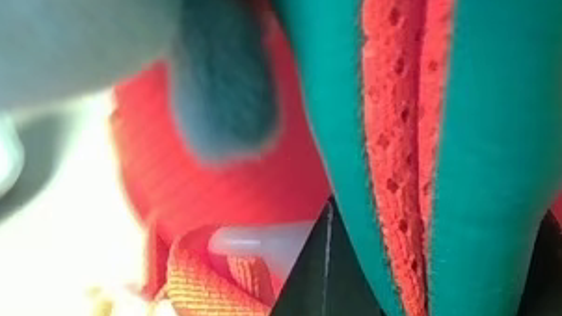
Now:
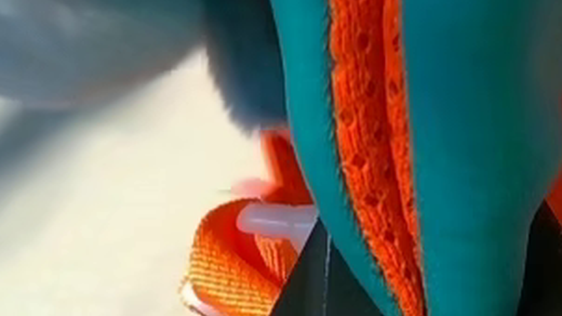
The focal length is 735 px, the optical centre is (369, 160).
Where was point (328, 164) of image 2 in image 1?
moved
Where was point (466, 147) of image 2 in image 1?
moved
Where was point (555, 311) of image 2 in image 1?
on the gripper
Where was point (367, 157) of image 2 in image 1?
moved
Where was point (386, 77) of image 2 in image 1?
moved
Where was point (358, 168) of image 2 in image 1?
moved
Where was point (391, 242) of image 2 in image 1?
moved
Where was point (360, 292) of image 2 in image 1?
on the gripper
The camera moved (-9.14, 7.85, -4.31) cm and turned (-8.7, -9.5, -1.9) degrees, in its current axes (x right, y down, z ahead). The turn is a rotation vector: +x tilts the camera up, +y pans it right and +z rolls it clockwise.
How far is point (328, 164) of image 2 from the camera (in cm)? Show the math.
In image 1: it moved, so can't triangulate
Depth ~ 7.6 cm
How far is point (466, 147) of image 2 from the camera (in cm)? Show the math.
In image 1: it moved, so can't triangulate
Depth ~ 6.9 cm
